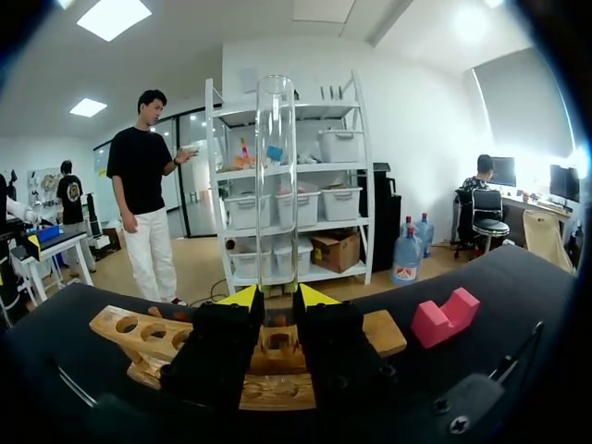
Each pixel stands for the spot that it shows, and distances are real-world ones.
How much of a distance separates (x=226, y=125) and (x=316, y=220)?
1152 mm

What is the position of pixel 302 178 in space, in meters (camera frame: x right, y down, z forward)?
(0.175, -0.332, 1.774)

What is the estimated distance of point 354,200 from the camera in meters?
1.321

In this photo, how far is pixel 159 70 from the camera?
175.4 cm

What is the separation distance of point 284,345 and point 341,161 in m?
1.362

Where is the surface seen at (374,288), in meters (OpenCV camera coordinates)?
(0.748, 0.607, 1.419)

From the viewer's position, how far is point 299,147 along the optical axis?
174.4cm

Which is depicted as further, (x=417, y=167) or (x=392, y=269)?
(x=417, y=167)

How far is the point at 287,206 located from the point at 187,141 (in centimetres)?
369.7

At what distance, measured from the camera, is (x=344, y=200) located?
1319 millimetres

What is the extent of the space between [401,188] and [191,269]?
2534 millimetres

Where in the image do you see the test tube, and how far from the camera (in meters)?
[275,186], 0.103 meters

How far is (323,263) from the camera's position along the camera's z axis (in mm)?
1546

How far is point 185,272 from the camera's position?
199.7cm

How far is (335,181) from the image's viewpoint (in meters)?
1.796

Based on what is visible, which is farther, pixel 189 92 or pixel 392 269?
pixel 189 92

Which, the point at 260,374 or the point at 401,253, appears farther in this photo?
the point at 401,253

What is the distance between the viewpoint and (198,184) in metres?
3.184

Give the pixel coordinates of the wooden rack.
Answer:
(139,339)
